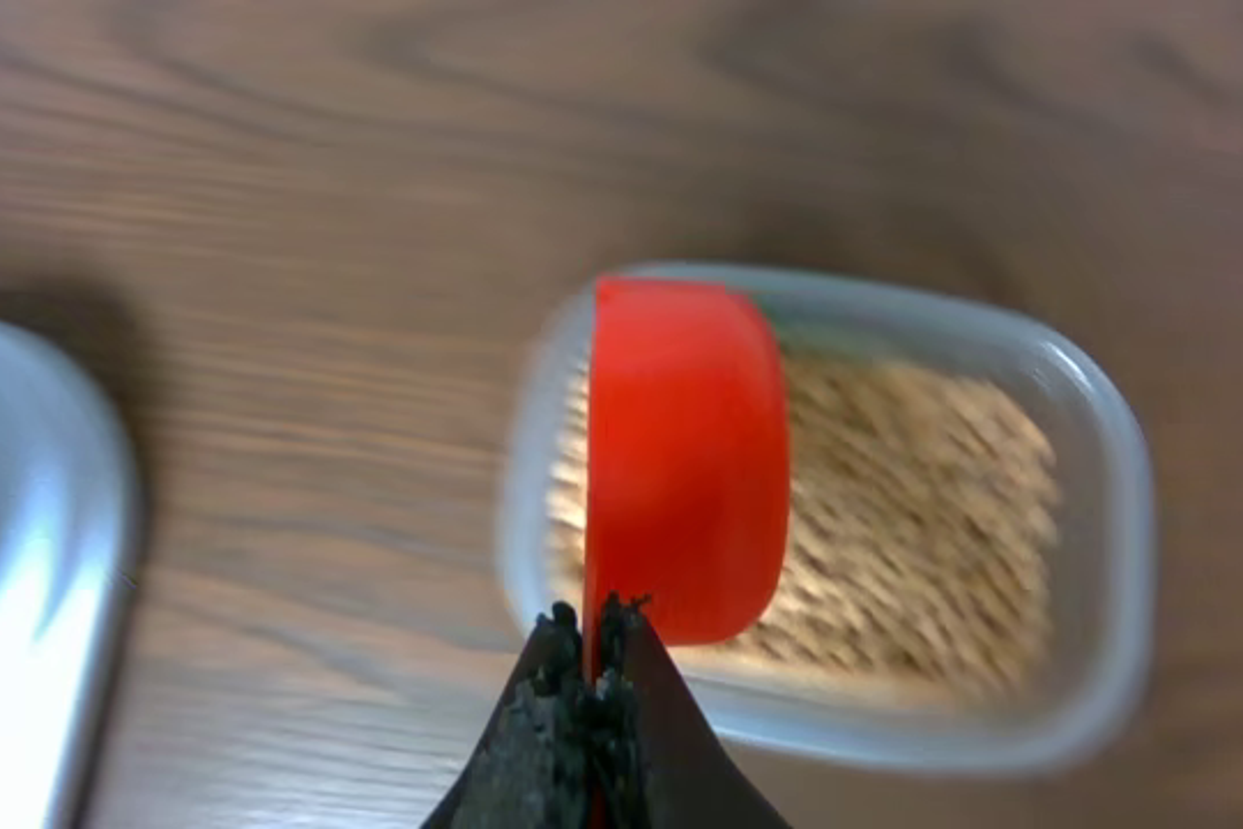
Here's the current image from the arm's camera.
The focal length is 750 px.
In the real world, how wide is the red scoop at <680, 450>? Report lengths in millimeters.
roughly 30 millimeters
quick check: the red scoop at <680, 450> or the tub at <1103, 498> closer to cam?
the red scoop
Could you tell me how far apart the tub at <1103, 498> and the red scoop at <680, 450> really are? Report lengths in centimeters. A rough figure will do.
roughly 16 centimeters
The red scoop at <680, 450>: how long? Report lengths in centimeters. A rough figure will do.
roughly 6 centimeters
